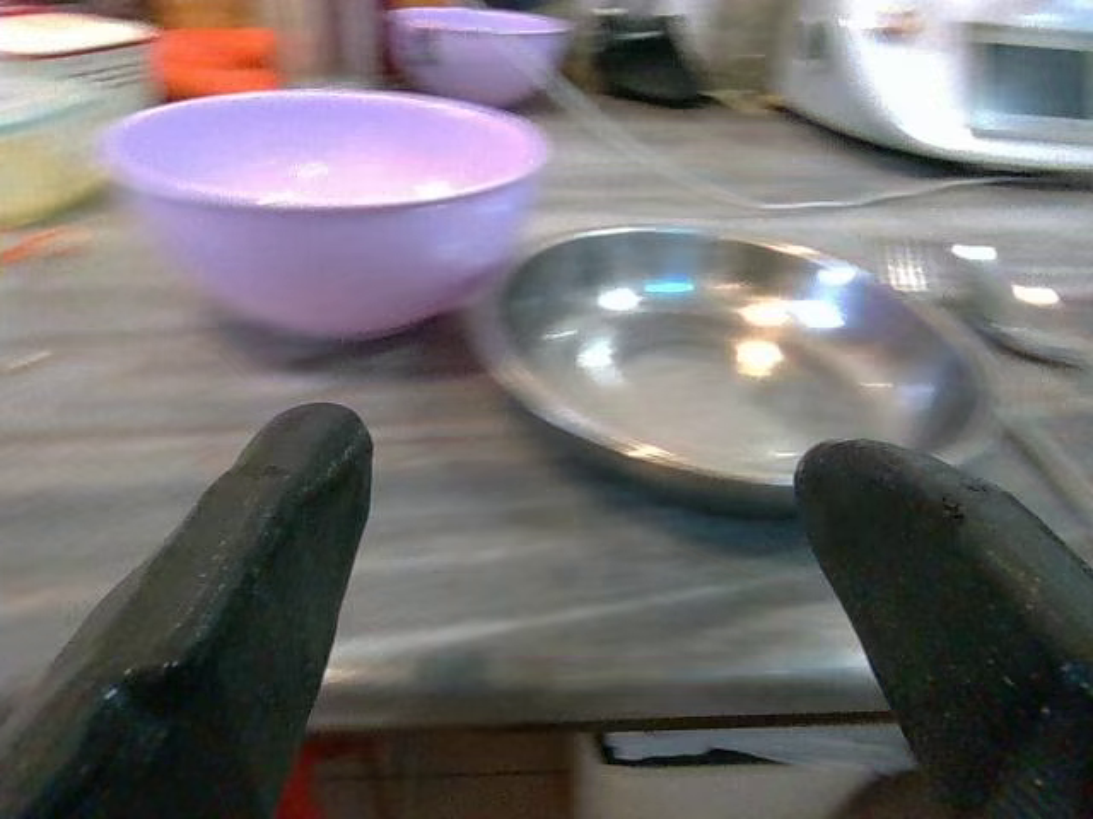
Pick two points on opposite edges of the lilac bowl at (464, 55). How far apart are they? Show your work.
True size ≈ 13.8 cm
Opposite edges: (392, 51), (559, 62)
Size in pixels = √((559 − 392)² + (62 − 51)²) = 167 px
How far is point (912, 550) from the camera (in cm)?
7.9
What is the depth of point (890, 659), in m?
0.082
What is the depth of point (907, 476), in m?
0.083
